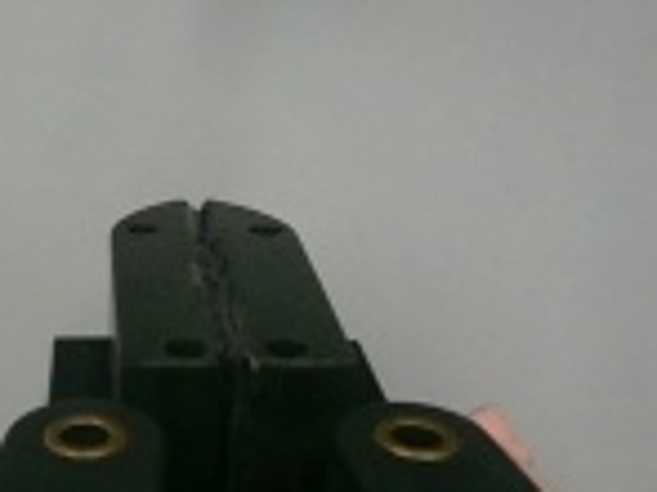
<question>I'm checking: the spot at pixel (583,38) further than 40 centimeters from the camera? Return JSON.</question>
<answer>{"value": false}</answer>
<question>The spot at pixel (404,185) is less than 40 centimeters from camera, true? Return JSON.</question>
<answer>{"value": true}</answer>
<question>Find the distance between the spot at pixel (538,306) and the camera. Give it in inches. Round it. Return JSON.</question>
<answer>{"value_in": 5}</answer>
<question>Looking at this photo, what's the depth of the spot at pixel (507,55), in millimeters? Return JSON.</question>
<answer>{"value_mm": 161}</answer>
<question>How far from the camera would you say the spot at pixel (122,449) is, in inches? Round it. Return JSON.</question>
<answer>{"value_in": 3}</answer>
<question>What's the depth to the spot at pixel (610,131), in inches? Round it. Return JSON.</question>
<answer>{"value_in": 6}</answer>
